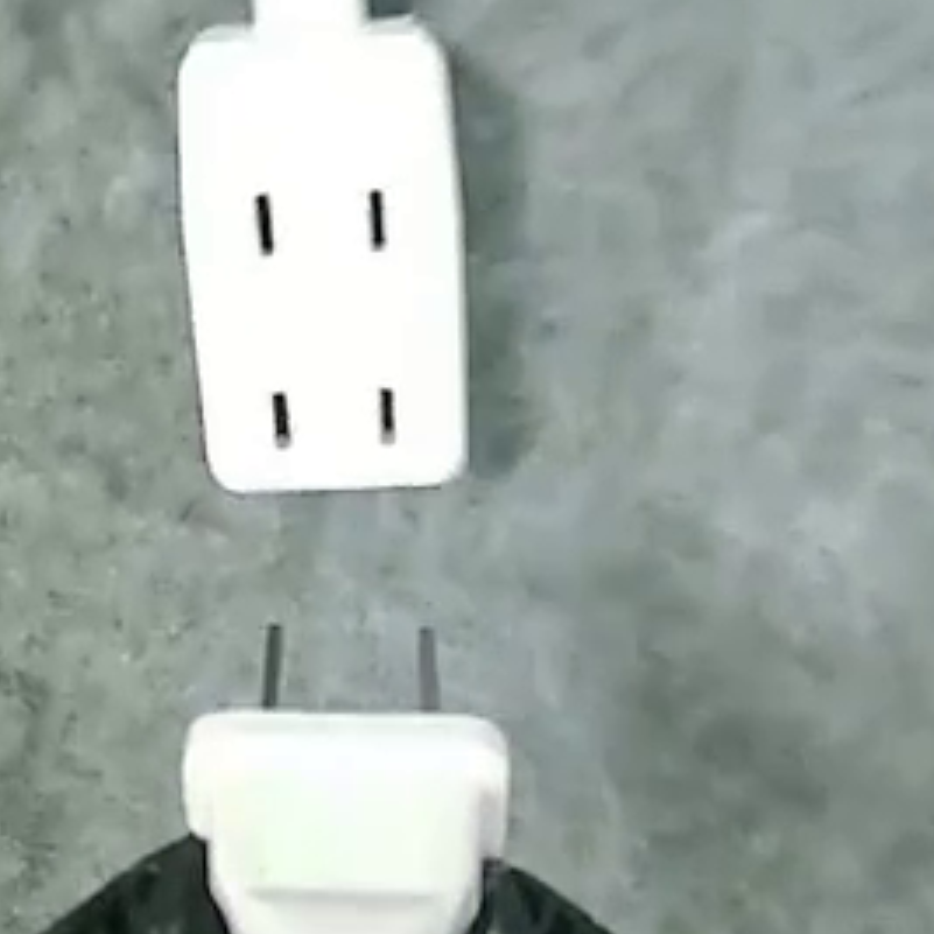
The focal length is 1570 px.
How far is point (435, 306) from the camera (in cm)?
17.4
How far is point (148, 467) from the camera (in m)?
0.201
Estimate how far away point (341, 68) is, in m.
0.165
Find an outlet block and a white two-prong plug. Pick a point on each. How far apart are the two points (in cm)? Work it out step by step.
Outlet block: pixel (320, 257), depth ≈ 17.1 cm
White two-prong plug: pixel (348, 813), depth ≈ 11.5 cm
Gap in the image plane ≈ 5.5 cm
Depth gap = 17.1 - 11.5 = 5.6 cm
Distance = sqrt(gap in the image plane^2 + depth gap^2) = sqrt(5.5^2 + 5.6^2) = 7.8 cm
